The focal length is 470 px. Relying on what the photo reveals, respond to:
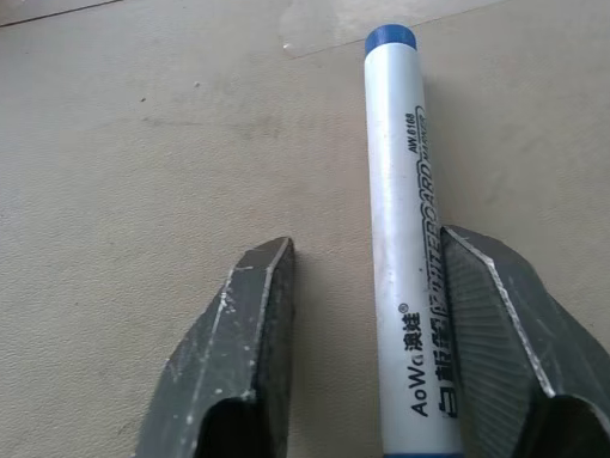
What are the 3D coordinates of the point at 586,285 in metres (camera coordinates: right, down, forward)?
(0.061, 0.012, 0.098)

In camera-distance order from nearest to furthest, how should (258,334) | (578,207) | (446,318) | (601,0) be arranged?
(258,334)
(446,318)
(578,207)
(601,0)

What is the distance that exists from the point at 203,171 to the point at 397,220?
52 millimetres

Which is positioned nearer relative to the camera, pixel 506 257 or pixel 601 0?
pixel 506 257

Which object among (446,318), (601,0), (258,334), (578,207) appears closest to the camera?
(258,334)

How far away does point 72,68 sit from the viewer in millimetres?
135

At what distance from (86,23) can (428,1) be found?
10.4 centimetres

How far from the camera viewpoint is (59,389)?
0.307ft

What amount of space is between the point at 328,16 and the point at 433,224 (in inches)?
3.25

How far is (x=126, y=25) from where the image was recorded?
142mm

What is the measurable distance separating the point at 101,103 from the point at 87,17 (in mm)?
36

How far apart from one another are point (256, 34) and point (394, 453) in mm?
117

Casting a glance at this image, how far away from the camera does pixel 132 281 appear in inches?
4.09

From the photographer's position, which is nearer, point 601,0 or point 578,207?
point 578,207

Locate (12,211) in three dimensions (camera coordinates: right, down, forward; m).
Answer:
(-0.069, -0.004, 0.114)

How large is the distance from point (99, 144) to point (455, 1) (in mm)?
111

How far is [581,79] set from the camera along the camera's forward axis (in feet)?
0.41

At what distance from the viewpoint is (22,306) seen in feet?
0.34

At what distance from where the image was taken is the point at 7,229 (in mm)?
111

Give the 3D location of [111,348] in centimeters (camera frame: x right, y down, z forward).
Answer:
(-3.9, 2.4, 9.7)

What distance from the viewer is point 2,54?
0.14 m

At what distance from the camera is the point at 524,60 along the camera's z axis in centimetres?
12.9
